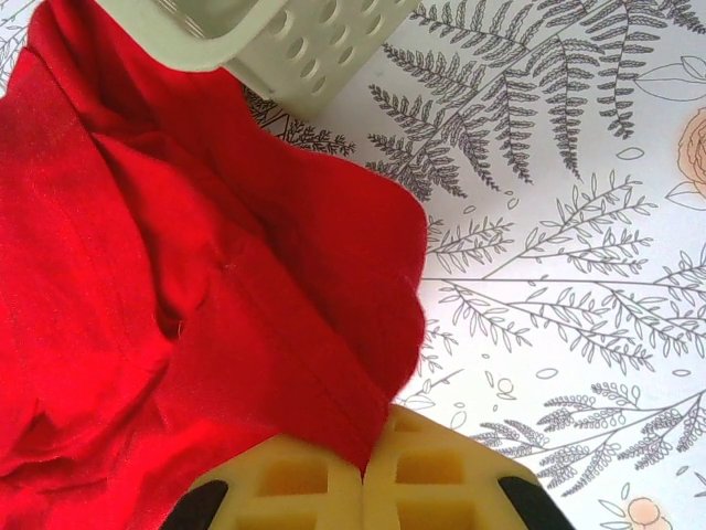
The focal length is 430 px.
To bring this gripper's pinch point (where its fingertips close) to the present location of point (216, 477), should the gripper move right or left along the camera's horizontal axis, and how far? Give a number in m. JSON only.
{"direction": "left", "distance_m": 0.022}

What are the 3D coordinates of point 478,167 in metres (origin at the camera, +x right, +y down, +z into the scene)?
(0.049, -0.039, 0.174)

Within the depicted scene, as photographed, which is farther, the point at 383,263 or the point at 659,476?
the point at 659,476

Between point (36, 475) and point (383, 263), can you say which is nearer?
point (383, 263)

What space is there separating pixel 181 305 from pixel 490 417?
0.13 metres

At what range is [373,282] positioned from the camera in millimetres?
118

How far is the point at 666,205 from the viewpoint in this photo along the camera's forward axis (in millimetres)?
160

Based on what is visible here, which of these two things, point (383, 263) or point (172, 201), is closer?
point (383, 263)

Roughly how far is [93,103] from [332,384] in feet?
0.46

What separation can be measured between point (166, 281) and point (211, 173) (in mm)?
40

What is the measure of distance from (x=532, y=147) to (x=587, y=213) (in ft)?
0.11

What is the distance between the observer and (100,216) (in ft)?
0.49

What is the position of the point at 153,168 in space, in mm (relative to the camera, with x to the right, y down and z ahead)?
(-68, -32, 144)

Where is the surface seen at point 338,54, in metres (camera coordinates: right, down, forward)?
(-0.007, -0.080, 0.163)

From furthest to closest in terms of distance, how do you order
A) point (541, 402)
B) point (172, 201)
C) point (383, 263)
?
point (541, 402)
point (172, 201)
point (383, 263)

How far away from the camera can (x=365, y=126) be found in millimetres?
183

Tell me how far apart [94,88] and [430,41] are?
0.13m

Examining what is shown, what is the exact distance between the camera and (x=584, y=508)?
0.542 ft

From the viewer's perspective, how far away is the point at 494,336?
0.565 ft

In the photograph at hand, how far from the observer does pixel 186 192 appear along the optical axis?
142 mm

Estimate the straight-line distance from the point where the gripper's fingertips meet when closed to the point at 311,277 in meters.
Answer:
0.05

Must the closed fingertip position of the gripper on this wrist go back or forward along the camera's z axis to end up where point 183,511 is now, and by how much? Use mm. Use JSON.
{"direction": "back", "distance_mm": 37}

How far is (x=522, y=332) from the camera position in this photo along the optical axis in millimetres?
170

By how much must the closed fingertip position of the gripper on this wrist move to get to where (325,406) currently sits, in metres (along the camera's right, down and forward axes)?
(-0.007, -0.008, -0.008)

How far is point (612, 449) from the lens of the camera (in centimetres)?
16.3

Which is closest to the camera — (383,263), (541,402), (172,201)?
(383,263)

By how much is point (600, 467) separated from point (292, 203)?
0.15 meters
